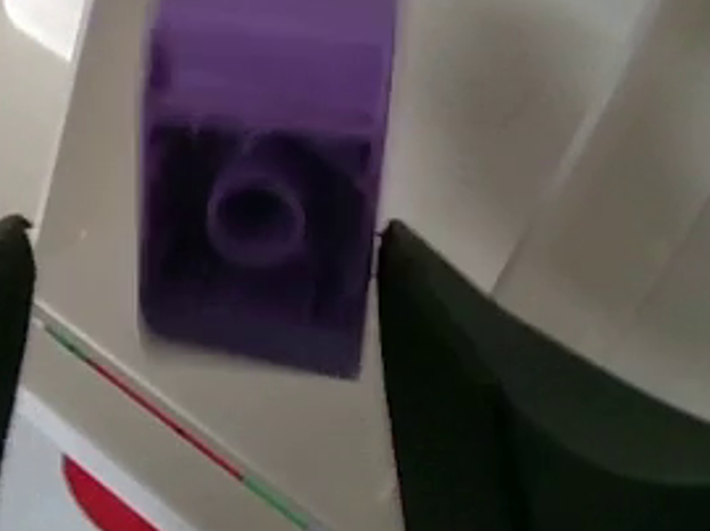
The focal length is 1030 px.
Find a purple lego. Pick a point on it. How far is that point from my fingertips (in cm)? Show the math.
Where the fingertips would meet: at (201, 243), depth: about 14.9 cm
Purple lego: at (264, 111), depth: about 13.3 cm
Forward = object depth - fingertip depth = 13.3 - 14.9 = -1.6 cm
Right of the fingertips: about 0.9 cm
Down from the fingertips: about -1.9 cm
Distance = sqrt(forward^2 + right^2 + down^2) = sqrt((-1.6)^2 + 0.9^2 + (-1.9)^2) = 2.6 cm
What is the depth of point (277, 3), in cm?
13.3
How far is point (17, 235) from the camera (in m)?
0.144
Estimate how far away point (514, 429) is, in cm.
7.8
